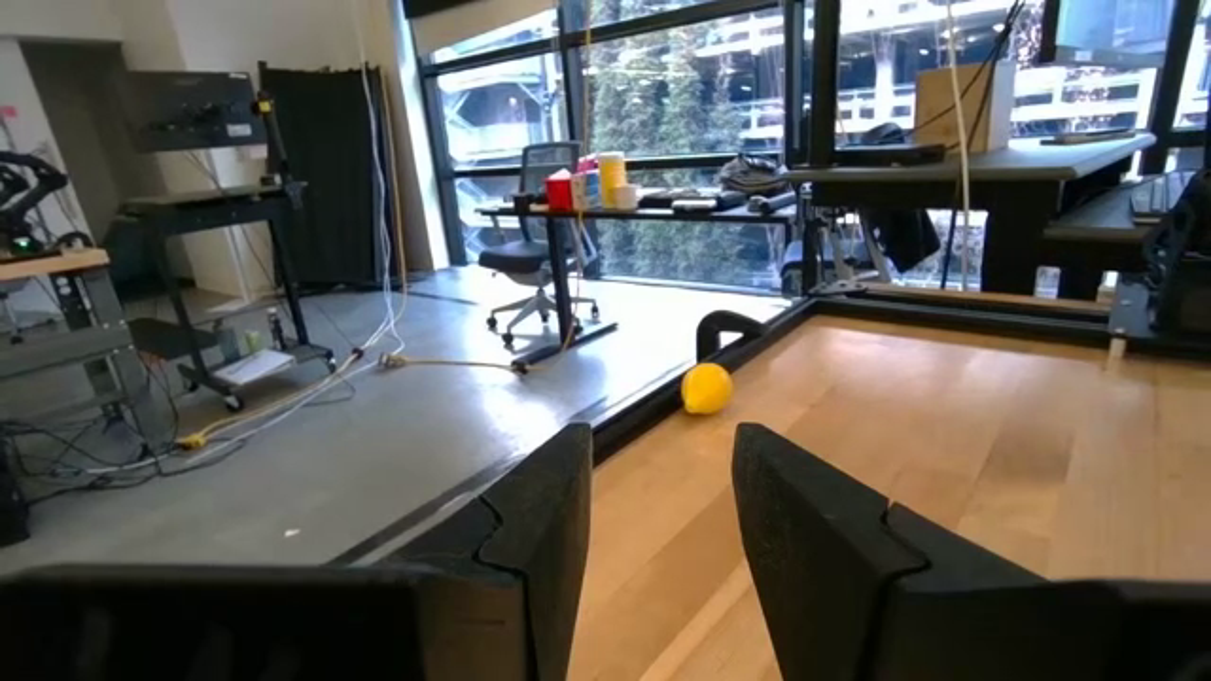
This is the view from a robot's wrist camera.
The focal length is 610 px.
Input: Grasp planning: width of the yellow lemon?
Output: About 42 mm across.
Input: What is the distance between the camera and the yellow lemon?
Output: Roughly 524 mm from the viewpoint.
